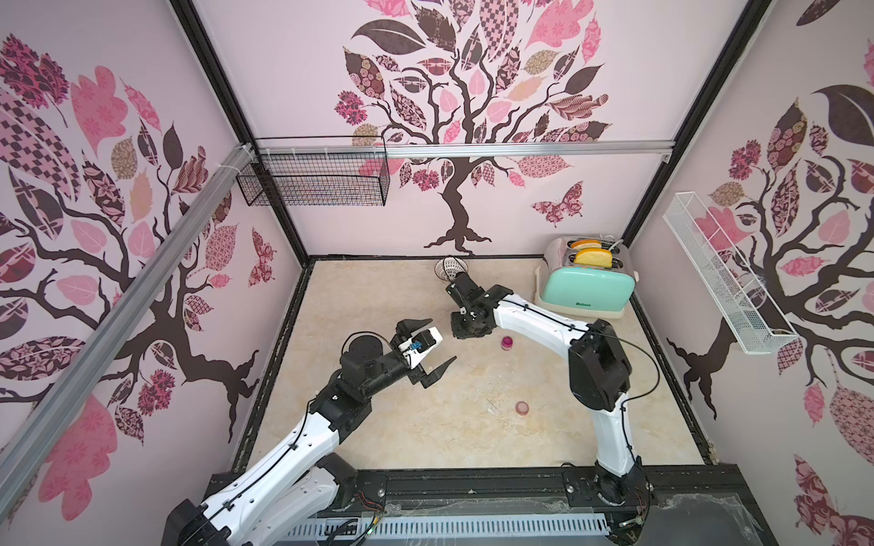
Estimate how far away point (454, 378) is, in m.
0.935
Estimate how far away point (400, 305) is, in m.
1.109
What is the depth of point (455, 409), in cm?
88.0
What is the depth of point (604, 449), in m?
0.631
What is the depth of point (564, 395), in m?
0.904
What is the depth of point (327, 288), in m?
1.155
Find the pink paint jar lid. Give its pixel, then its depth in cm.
(522, 407), 87.6 cm
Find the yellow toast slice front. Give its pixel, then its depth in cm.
(595, 257), 95.5 cm
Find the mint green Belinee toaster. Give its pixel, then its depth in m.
(592, 275), 0.953 m
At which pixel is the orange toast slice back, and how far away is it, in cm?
(581, 243), 97.8 cm
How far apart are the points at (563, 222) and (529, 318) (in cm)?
67.5
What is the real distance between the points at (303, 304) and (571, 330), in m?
0.894
